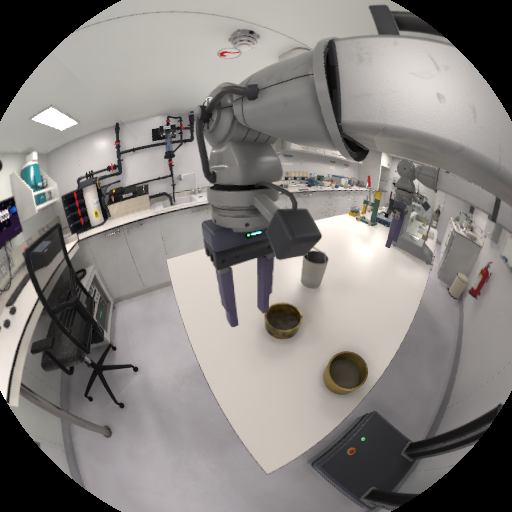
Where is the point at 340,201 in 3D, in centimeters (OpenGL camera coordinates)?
(167.3, 107.9, -306.1)

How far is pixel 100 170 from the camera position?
4.154 ft

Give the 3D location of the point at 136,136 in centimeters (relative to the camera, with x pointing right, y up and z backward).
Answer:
(-146.6, 146.6, -142.3)

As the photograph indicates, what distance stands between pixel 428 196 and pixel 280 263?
9580 mm

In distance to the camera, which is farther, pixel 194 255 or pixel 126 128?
pixel 126 128

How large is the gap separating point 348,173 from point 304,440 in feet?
16.332

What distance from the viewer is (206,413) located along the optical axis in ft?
2.659

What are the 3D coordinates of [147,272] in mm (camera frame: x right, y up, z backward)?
(-1247, -190, -1733)

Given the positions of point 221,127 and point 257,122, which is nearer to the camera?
point 257,122

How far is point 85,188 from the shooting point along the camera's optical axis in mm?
1133

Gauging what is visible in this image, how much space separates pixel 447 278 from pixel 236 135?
12.350ft

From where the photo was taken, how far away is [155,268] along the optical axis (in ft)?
5.813

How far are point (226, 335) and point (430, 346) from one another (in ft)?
6.978

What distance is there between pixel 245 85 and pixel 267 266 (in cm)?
18.3

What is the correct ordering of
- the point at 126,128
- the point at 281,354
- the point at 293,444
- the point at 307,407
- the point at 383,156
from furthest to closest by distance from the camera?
the point at 383,156
the point at 126,128
the point at 281,354
the point at 307,407
the point at 293,444

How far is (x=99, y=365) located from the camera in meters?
0.791

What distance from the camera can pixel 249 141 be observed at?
0.122 meters

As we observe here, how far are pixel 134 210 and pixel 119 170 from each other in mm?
567

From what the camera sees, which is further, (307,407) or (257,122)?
(307,407)

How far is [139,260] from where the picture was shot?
1624mm

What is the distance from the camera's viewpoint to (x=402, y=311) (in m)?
0.460

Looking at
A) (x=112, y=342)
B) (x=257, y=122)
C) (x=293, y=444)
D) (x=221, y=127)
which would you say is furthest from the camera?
(x=112, y=342)

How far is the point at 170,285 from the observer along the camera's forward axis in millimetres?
1986
